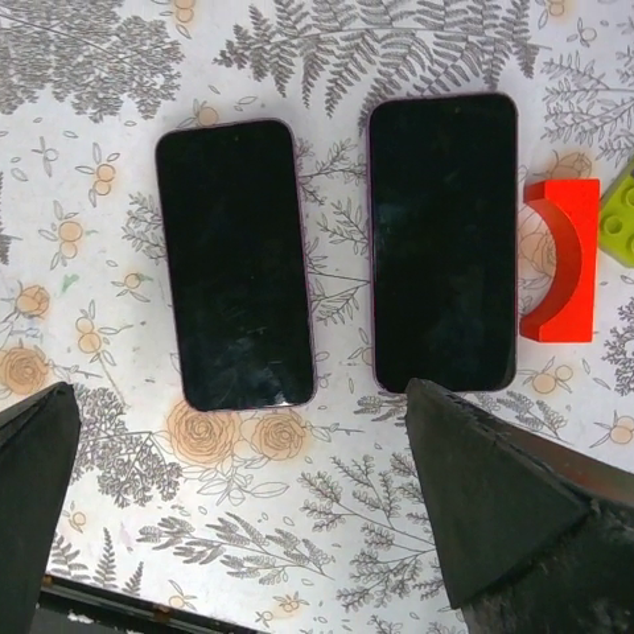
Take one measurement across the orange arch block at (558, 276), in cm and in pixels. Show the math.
Real size ≈ 7.4 cm
Endpoints: (557, 342), (562, 179)
Apparent size = √((562 - 557)² + (342 - 179)²) = 163 px
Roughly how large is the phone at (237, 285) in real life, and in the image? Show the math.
Real size ≈ 14.4 cm
Endpoints: (221, 127), (250, 408)
Apparent size = √((250 - 221)² + (408 - 127)²) = 282 px
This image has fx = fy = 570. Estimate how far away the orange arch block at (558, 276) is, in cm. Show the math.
Distance = focal length · real size / apparent size = 570 · 7.4 / 163 = 25.9 cm
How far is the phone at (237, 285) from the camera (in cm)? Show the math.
Distance = focal length · real size / apparent size = 570 · 14.4 / 282 = 29.1 cm
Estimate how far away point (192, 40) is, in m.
0.290
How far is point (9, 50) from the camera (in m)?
0.300
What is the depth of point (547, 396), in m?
0.293
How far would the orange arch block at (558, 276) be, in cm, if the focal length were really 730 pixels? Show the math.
Distance = focal length · real size / apparent size = 730 · 7.4 / 163 = 33.1 cm
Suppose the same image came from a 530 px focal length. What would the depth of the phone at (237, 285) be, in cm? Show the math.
Distance = focal length · real size / apparent size = 530 · 14.4 / 282 = 27.1 cm
